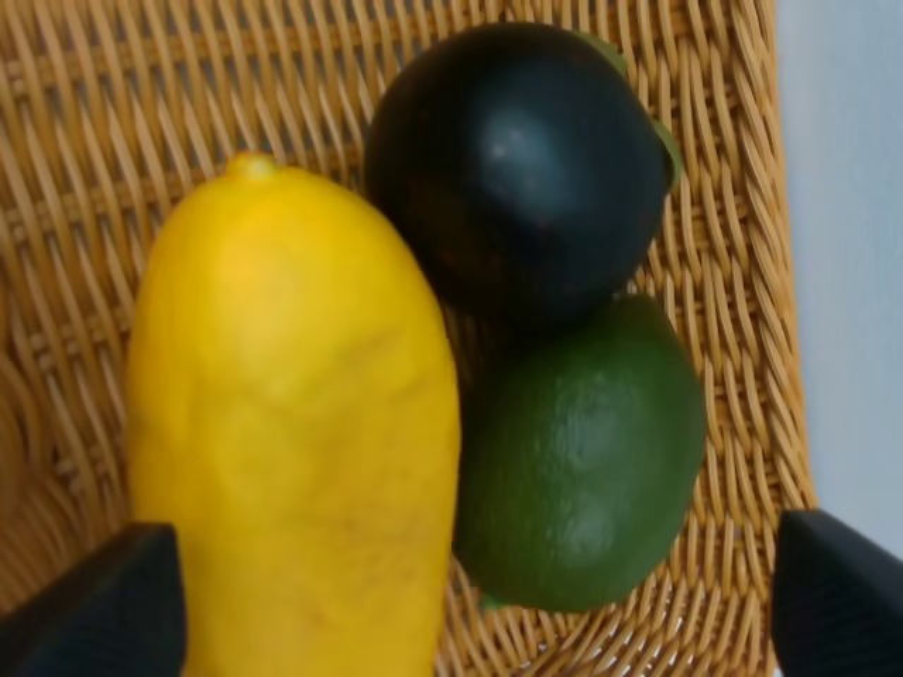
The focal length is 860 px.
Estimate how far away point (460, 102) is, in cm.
14.7
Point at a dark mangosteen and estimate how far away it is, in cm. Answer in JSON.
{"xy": [515, 155], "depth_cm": 14.6}
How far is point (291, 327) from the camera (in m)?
0.130
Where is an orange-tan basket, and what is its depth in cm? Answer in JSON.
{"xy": [113, 113], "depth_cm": 16.4}
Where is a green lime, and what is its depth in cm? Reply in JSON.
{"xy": [582, 452], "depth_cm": 17.6}
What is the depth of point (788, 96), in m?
0.237
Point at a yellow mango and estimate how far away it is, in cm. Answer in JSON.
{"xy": [289, 423], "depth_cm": 13.1}
